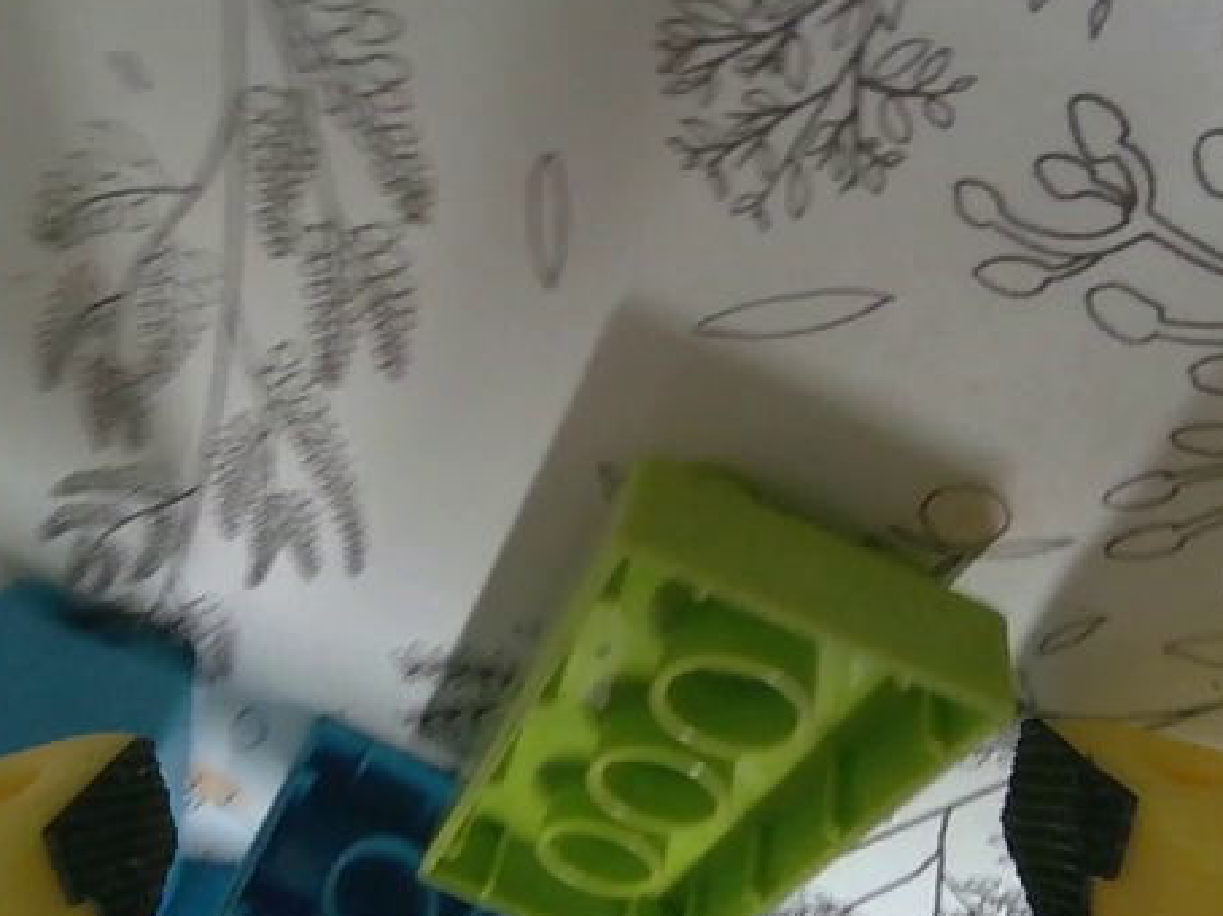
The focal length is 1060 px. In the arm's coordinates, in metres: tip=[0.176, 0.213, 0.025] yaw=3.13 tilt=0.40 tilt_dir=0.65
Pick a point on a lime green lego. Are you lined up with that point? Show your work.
Lime green lego: pixel (750, 682)
Where the gripper would land: (601, 739)
Offset right in the picture: about 0.012 m
Offset up in the picture: about 0.009 m
Picture right, in the arm's axes = (cos(yaw), sin(yaw)) = (cos(3.13), sin(3.13)) = (-1.000, 0.012)
Picture up, in the arm's axes = (-sin(yaw), cos(yaw)) = (-0.012, -1.000)
Move = offset right * picture right + offset up * picture up = 0.012 * (-1.000, 0.012) + 0.009 * (-0.012, -1.000) = (-0.012, -0.009) m
New position = tip + move = (0.176, 0.213) + (-0.012, -0.009) = (0.164, 0.204) m
Distance to move = sqrt((-0.012)^2 + (-0.009)^2) = 0.015 m
Lined up (within 0.02 m)? 0.015 < 0.02, so yes
